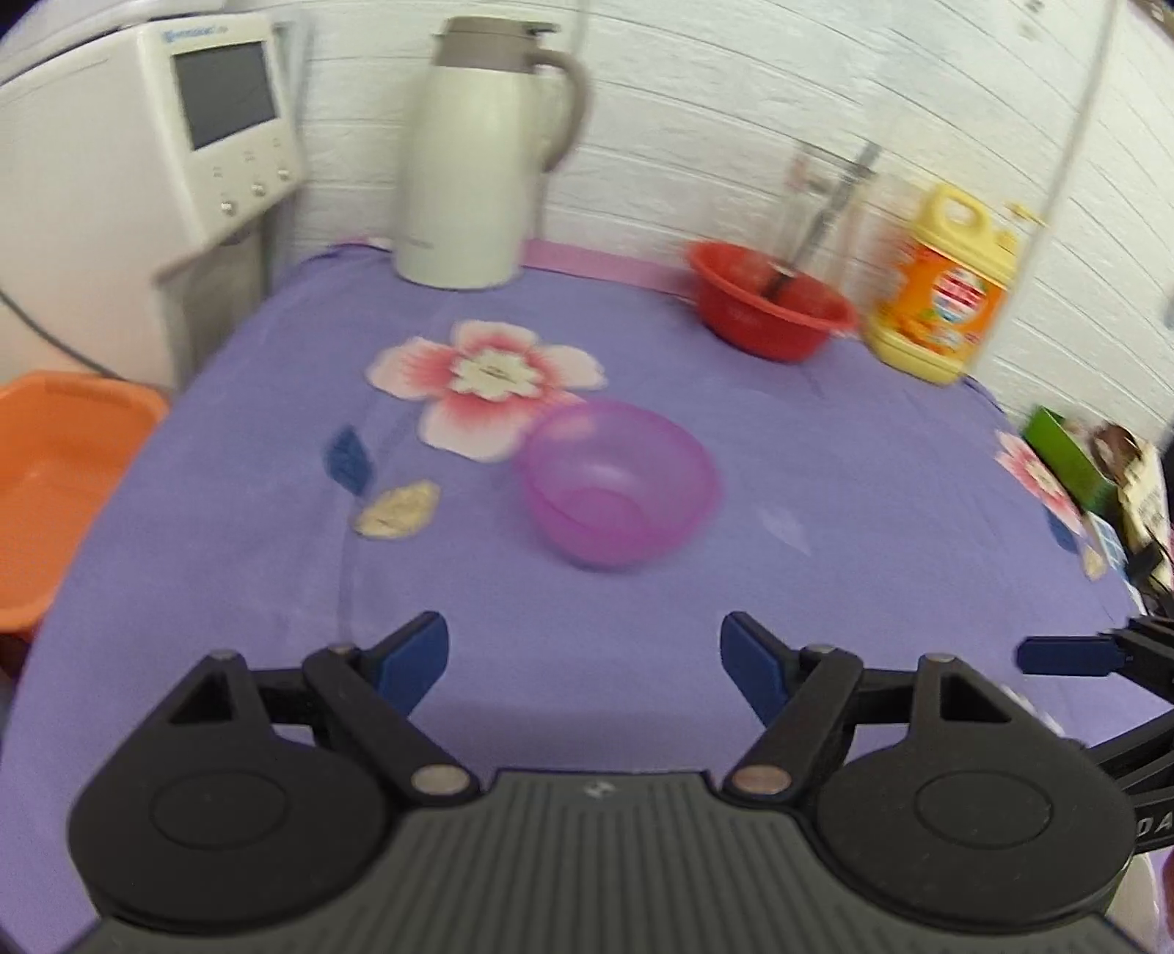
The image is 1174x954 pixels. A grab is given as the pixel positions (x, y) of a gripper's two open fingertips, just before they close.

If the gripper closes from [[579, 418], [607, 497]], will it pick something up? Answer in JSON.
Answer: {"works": true}

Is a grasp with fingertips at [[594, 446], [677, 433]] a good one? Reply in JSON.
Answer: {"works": false, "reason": "finger_hits_object"}

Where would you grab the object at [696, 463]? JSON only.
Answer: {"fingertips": [[502, 466], [580, 492]]}

